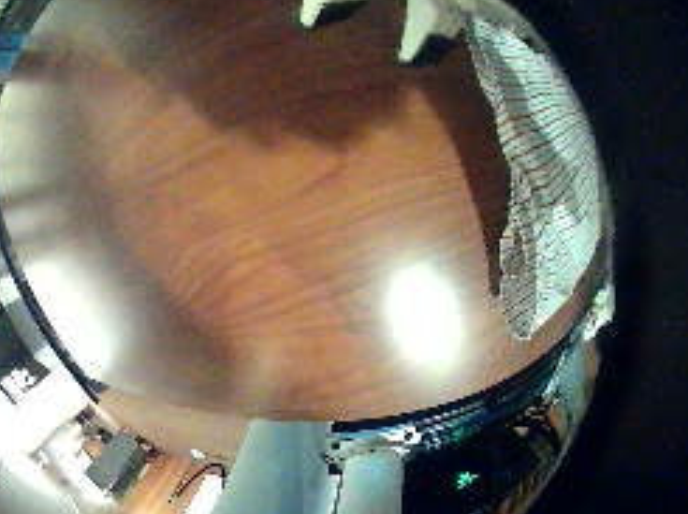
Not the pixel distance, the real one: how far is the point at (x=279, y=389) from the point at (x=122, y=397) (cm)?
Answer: About 379.9 cm.
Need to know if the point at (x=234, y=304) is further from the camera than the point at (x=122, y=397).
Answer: no
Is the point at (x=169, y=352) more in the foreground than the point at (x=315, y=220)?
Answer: no
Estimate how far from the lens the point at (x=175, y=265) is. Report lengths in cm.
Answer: Around 9.9 cm.
